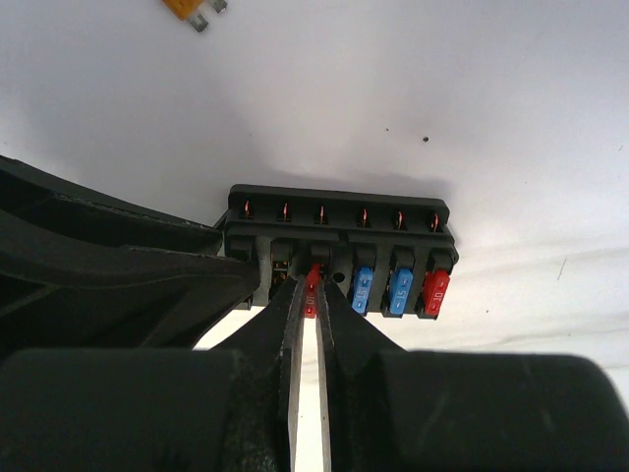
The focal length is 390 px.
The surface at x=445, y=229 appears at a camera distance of 161 millimeters.
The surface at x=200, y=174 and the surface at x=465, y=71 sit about 112 millimeters from each other.
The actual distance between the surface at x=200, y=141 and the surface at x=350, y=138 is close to 60 millimeters.
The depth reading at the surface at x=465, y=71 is 143 millimeters.
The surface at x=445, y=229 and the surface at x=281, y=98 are 85 millimeters apart.
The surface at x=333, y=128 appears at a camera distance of 154 millimeters.
